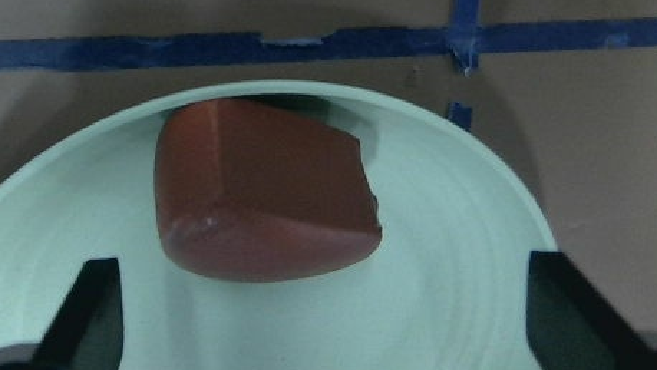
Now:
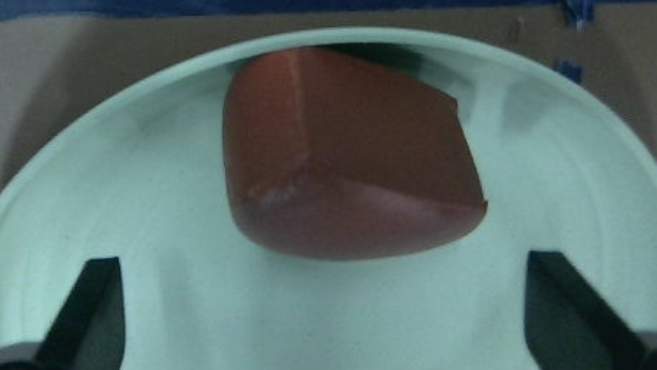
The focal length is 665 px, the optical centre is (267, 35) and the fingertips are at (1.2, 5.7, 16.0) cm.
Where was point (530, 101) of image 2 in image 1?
[424, 138]
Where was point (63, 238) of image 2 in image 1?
[14, 270]
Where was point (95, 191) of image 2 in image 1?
[43, 225]
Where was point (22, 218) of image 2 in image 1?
out of view
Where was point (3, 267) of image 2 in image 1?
out of view
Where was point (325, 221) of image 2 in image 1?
[240, 247]
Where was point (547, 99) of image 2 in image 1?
[438, 138]
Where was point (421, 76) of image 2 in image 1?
[329, 119]
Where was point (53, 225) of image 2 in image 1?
[5, 258]
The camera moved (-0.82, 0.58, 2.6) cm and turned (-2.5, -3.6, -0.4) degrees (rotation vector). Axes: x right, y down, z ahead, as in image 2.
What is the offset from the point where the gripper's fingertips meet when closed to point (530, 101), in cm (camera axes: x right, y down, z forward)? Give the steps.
Same point in image 1: (424, 138)
Lens distortion: small
With the camera's turn undone = (424, 138) rotated by (2.5, 3.6, 0.4) degrees = (467, 111)
Disparity in x = 467 - 530 = -63 px
Pixels from centre = 467 - 267 = 200 px
Depth = (focal length * move right - pixels from centre * move ahead) / disparity = (665 * (-0.82) - 200 * 2.6) / (-63) = (-545.3 - 520) / (-63) = -1065.3 / (-63) = 16.9 cm
Right of the camera = (x - centre x) * depth / focal length = (530 - 267) * 16.9 / 665 = 6.7 cm
Down from the camera = (y - centre y) * depth / focal length = (101 - 35) * 16.9 / 665 = 1.7 cm
Offset = (right, down, depth) - fingertips = (6.7, 1.7, 16.9) - (1.2, 5.7, 16.0) = (5.5, -4.0, 0.9) cm
Between the fingers? no
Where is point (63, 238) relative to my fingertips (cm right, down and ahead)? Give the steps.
Same point in image 1: (14, 270)
Lens distortion: small
With the camera's turn undone = (14, 270) rotated by (2.5, 3.6, 0.4) degrees = (62, 232)
Disparity in y = 232 - 238 = -6 px, too small to triangulate
Depth ~ 17.4 cm
Right of the camera = (x - centre x) * depth / focal length = (63 - 267) * 17.4 / 665 = -5.3 cm
Down from the camera = (y - centre y) * depth / focal length = (238 - 35) * 17.4 / 665 = 5.3 cm
Offset = (right, down, depth) - fingertips = (-5.3, 5.3, 17.4) - (1.2, 5.7, 16.0) = (-6.5, -0.4, 1.4) cm
Between the fingers? no
